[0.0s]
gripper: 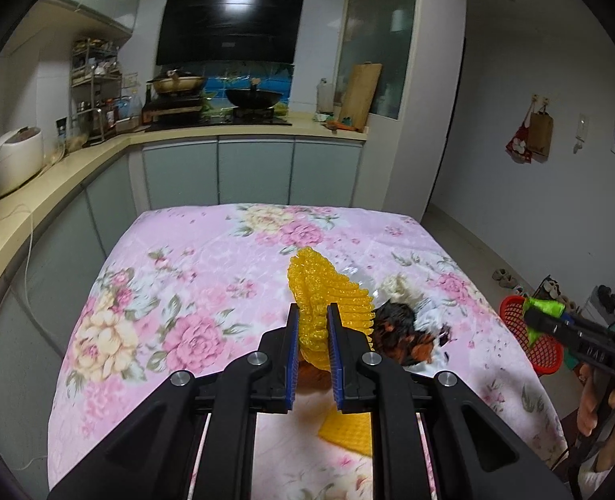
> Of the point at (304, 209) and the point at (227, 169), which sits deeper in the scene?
The point at (227, 169).
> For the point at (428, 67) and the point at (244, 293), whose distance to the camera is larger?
The point at (428, 67).
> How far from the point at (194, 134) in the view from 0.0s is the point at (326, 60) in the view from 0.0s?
108.3 centimetres.
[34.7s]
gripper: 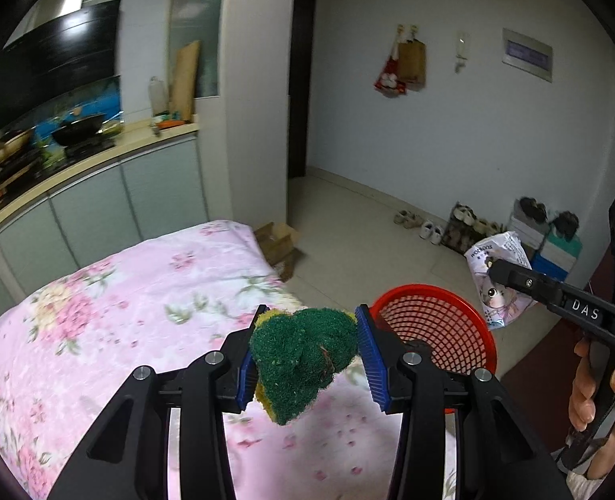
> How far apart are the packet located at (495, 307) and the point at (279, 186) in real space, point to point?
110.4 centimetres.
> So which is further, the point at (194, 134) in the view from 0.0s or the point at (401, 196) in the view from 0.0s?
The point at (401, 196) in the view from 0.0s.
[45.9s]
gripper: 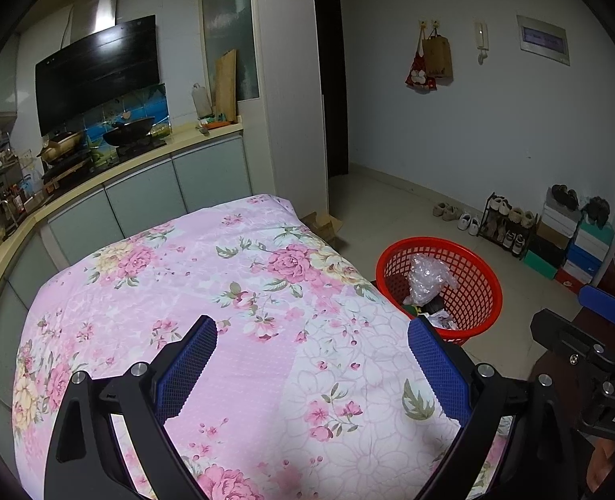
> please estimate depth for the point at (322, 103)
103.2 centimetres.
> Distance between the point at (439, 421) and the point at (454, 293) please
30.0 centimetres.
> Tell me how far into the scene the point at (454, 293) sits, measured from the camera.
40.1 centimetres.
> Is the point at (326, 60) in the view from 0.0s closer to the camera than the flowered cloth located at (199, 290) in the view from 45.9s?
No.
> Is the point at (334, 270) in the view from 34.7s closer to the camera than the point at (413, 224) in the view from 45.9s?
Yes.
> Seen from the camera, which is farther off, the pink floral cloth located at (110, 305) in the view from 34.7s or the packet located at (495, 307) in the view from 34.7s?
The pink floral cloth.
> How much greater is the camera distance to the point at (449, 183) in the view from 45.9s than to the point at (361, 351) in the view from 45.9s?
149.8 centimetres.
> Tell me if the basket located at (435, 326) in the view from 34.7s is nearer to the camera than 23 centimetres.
No.
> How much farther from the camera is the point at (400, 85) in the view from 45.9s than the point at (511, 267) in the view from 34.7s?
147.4 centimetres.
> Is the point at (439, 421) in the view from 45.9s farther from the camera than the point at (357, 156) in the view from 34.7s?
No.
